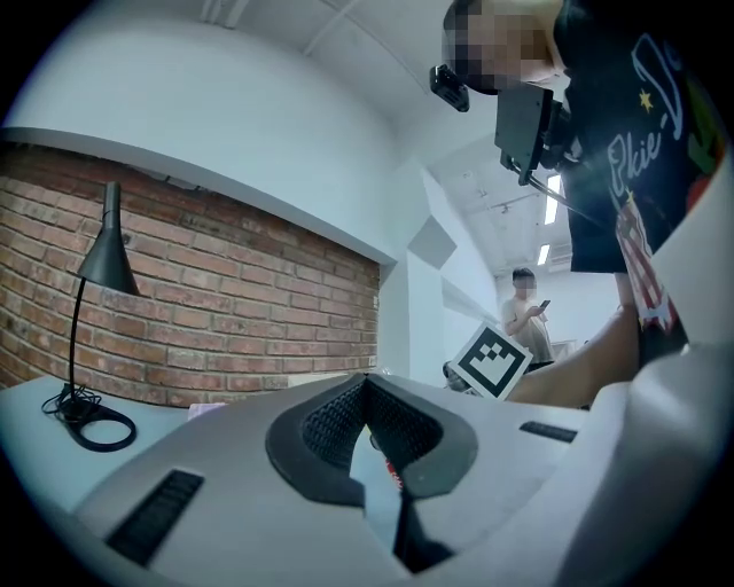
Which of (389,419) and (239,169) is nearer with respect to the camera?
(389,419)

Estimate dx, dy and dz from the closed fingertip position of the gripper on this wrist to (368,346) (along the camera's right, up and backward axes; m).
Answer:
(0.002, -0.233, -0.705)

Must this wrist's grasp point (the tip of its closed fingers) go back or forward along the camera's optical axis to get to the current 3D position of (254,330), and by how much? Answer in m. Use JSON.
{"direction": "forward", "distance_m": 0.372}

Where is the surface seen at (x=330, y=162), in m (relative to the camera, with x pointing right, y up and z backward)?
(-0.161, 0.568, -0.670)

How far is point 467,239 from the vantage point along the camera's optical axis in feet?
8.638

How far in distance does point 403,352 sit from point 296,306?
0.501 meters

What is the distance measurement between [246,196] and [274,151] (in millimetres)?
206

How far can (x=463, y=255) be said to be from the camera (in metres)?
2.129

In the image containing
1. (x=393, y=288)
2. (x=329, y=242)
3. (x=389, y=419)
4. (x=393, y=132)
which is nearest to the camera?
(x=389, y=419)

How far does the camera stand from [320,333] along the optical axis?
64.9 centimetres

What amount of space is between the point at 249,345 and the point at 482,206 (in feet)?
11.689

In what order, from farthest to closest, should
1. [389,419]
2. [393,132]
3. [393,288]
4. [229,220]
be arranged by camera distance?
1. [393,132]
2. [393,288]
3. [229,220]
4. [389,419]

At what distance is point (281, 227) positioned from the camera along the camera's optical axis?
1.992 ft

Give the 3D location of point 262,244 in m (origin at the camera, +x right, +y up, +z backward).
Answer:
(-0.368, 0.153, -0.545)

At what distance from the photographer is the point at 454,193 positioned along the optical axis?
7.776 feet

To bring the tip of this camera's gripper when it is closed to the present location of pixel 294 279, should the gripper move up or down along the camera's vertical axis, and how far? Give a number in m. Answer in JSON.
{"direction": "up", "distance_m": 0.087}

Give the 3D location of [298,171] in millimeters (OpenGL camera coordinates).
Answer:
(-250, 430, -542)

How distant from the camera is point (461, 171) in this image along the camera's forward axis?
3.331 ft

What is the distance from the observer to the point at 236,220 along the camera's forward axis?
19.23 inches

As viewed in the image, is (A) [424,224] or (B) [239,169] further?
(A) [424,224]

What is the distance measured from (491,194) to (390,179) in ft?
7.903

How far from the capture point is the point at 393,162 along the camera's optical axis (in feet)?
3.790

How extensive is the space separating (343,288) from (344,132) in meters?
0.901

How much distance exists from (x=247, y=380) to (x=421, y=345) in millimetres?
732

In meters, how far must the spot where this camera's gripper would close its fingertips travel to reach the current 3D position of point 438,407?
0.053

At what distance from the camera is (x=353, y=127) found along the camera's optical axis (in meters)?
0.873

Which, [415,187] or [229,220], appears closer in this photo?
[229,220]
